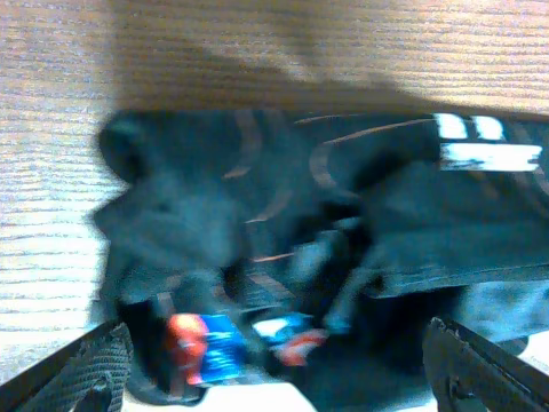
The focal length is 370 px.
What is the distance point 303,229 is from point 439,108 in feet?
0.272

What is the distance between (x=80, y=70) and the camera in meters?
0.140

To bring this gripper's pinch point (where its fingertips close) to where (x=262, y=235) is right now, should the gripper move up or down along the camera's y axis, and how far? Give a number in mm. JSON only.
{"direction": "up", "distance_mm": 22}

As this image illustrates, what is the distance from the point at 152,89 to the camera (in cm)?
14.5

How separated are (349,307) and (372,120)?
80 millimetres

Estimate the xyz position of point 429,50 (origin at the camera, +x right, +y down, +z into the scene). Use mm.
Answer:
(66, -66, 156)

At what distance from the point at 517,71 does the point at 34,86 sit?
201 millimetres

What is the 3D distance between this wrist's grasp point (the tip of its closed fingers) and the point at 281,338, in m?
0.070

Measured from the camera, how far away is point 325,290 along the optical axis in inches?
6.21

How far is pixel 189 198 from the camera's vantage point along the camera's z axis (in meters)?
0.142

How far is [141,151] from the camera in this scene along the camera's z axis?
0.469ft

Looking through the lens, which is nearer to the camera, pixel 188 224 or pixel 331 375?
pixel 188 224

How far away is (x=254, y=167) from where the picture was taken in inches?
5.70

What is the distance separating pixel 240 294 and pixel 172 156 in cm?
6.1

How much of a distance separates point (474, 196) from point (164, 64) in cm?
14.0

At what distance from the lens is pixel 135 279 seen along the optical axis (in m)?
0.143

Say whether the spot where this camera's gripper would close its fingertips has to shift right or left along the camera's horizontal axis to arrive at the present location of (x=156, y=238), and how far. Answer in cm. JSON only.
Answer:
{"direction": "left", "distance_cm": 4.5}

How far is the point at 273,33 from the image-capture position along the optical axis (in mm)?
145

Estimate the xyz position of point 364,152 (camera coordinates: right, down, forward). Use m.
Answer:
(0.036, -0.021, 0.149)

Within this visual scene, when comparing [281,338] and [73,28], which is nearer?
[73,28]

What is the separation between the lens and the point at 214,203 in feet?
0.474

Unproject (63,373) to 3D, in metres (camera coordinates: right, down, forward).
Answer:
(-0.039, 0.031, 0.068)

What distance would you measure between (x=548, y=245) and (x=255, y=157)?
0.459 feet

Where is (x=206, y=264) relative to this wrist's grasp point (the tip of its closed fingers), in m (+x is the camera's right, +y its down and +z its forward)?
(-0.027, -0.011, 0.051)

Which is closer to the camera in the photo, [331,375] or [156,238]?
[156,238]
